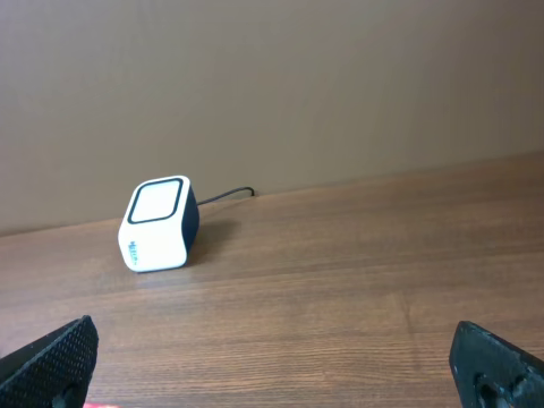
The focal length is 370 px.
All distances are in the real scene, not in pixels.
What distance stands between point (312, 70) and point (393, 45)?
120 millimetres

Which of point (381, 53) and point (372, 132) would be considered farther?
point (372, 132)

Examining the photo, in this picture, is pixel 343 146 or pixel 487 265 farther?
pixel 343 146

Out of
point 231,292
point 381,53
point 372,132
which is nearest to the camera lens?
point 231,292

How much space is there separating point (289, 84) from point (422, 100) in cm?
20.2

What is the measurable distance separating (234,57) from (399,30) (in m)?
0.240

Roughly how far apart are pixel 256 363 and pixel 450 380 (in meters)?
0.154

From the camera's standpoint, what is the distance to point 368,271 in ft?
1.309

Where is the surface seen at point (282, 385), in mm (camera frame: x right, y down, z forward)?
(9, 146, 295)

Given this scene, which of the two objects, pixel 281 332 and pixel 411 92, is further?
pixel 411 92

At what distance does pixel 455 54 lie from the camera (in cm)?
52.1

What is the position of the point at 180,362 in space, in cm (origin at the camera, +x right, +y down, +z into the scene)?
(-8.4, 14.6, 34.0)

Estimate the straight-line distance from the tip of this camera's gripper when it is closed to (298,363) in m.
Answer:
0.239

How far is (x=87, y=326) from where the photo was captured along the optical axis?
92 millimetres

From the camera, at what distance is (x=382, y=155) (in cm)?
59.9

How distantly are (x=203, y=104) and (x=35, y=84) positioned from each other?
0.275 m

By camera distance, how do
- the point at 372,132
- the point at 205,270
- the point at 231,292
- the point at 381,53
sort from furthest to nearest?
the point at 372,132
the point at 381,53
the point at 205,270
the point at 231,292

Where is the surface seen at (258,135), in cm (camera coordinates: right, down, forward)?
(-2.1, -11.2, 59.9)

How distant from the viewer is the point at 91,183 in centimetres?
66.5

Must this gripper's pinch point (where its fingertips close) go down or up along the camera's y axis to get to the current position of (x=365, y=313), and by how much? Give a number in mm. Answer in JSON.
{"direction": "down", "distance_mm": 68}

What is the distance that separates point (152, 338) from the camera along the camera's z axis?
1.236 ft

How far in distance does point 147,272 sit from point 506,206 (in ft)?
1.536

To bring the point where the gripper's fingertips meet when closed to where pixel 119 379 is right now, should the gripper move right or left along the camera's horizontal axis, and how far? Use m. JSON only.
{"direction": "left", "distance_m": 0.140}

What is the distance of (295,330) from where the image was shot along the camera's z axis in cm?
34.5

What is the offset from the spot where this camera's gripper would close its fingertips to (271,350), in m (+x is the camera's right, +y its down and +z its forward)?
(-0.001, 0.097, 0.235)

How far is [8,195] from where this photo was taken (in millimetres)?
692

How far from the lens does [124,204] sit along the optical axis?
0.681 meters
